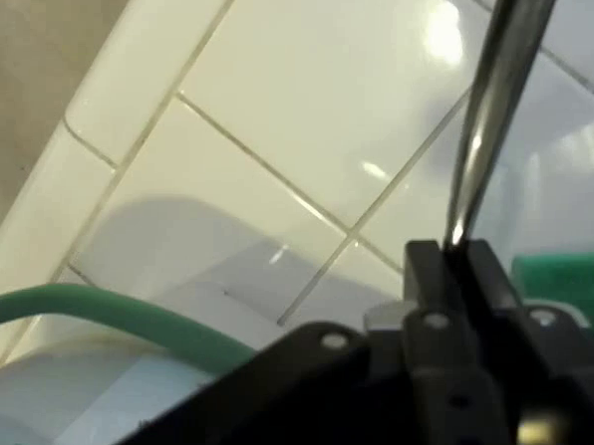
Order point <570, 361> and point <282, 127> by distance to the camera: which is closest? Point <570, 361>.
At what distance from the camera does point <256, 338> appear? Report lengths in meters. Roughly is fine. That's 0.37 m.
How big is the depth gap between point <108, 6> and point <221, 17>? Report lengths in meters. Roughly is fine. Close to 1.05 m.
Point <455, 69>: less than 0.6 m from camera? yes
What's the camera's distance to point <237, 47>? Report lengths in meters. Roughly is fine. 0.32 m, roughly.
